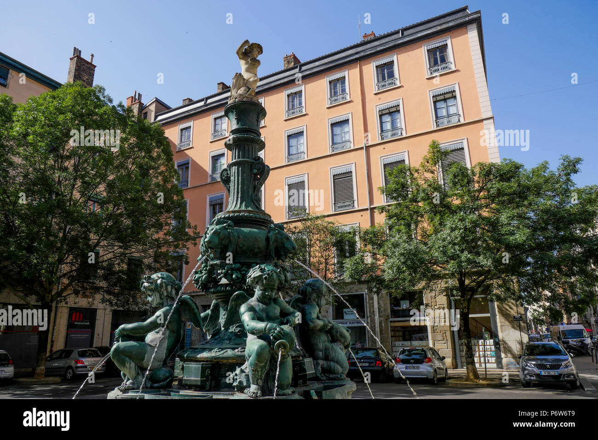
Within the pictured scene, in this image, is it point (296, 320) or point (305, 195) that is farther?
point (305, 195)

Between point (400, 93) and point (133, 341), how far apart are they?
2373 cm

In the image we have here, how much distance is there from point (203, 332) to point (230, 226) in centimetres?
145

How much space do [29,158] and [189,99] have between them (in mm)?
20921

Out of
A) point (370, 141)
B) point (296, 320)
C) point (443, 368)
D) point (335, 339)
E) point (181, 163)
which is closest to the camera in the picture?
point (296, 320)

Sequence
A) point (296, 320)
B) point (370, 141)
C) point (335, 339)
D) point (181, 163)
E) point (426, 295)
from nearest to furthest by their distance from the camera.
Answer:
point (296, 320) → point (335, 339) → point (426, 295) → point (370, 141) → point (181, 163)

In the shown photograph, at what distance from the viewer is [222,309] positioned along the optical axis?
16.9 feet

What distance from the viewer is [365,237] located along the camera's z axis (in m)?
16.5

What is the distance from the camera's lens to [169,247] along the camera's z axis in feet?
64.4

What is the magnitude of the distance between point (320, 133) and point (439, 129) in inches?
304

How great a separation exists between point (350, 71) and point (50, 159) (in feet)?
61.5

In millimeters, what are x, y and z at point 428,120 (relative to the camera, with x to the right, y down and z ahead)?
(7638, -5868, 23141)

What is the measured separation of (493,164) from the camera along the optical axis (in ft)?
47.8

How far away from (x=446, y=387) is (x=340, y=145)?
646 inches

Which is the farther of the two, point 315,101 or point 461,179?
point 315,101

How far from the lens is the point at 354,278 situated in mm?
15914

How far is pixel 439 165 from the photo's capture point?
54.1 feet

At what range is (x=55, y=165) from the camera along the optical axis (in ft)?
54.9

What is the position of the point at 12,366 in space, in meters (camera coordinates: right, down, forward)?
(-11.44, 5.84, 15.59)

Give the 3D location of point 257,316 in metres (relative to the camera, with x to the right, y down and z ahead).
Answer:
(-0.42, 0.99, 4.03)

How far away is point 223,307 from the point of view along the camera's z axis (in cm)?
517

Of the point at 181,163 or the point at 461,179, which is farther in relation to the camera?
the point at 181,163

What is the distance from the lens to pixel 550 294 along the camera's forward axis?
47.1 feet
